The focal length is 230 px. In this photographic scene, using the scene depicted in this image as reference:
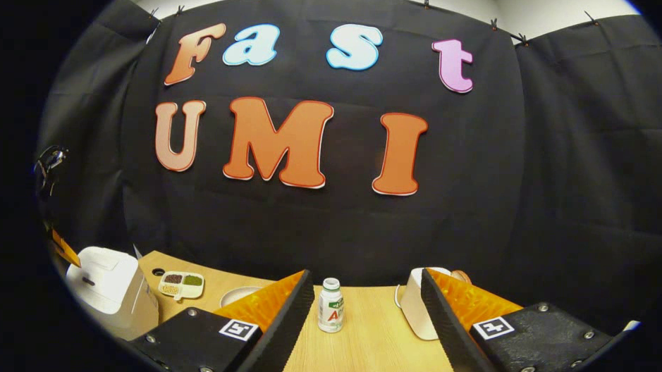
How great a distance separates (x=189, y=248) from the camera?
0.787m

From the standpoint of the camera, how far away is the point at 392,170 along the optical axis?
2.370 feet

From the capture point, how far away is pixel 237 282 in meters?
0.692

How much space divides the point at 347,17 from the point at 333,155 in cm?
61.9

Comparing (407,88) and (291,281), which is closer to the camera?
(291,281)

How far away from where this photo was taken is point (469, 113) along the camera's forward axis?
2.264 ft

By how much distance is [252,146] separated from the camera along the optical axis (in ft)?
2.333

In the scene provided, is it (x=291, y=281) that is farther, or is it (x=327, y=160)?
(x=327, y=160)

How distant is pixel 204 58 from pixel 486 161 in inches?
48.03

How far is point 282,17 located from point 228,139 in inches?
22.71

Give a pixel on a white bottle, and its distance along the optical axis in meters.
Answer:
[331,306], 0.445 meters

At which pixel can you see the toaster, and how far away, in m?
[414,302], 0.498 m

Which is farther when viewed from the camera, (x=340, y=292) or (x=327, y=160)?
(x=327, y=160)

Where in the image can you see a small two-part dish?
[182, 282]

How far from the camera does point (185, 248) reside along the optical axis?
787 millimetres

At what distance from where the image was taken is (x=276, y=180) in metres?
0.730

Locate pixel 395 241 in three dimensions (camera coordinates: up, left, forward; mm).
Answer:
(-228, -224, 766)

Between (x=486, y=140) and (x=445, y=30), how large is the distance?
0.564 metres

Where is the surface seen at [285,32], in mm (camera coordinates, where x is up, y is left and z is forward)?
(631, 199, 639)

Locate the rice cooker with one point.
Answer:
(106, 281)

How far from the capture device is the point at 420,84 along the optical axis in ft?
2.219
